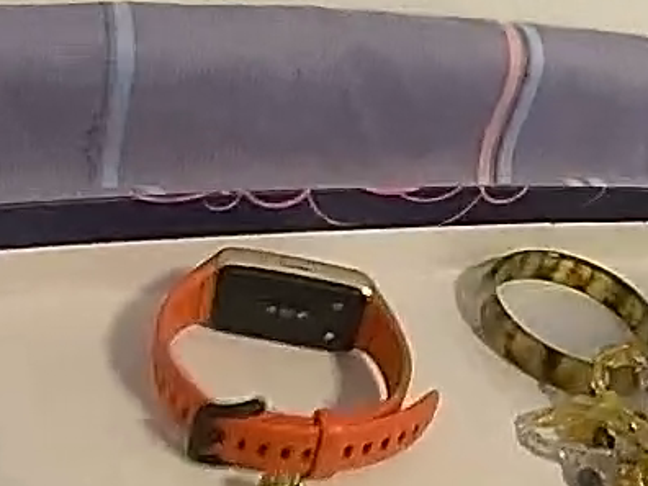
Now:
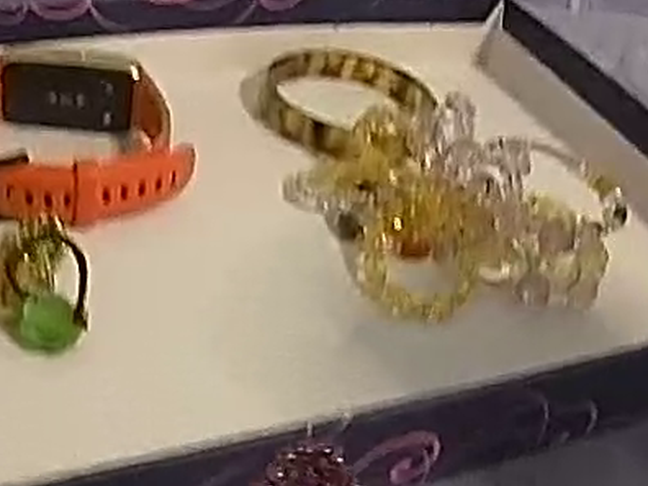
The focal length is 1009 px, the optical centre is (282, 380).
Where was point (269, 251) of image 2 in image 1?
out of view
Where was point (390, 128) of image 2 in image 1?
[623, 362]
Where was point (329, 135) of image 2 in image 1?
[560, 365]
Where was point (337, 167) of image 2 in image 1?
[571, 407]
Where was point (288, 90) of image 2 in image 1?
[509, 301]
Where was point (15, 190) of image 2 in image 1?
[248, 441]
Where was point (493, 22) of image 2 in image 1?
out of view
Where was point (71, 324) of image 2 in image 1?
out of view
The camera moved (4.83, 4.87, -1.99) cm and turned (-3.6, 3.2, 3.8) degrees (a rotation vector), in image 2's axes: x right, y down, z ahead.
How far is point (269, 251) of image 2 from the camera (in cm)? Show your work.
Same point in image 1: out of view, so can't triangulate
Estimated depth ≈ 26.9 cm
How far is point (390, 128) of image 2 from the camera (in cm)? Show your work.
Same point in image 1: (623, 362)
Lens distortion: too large to triangulate
Estimated depth ≈ 29.9 cm
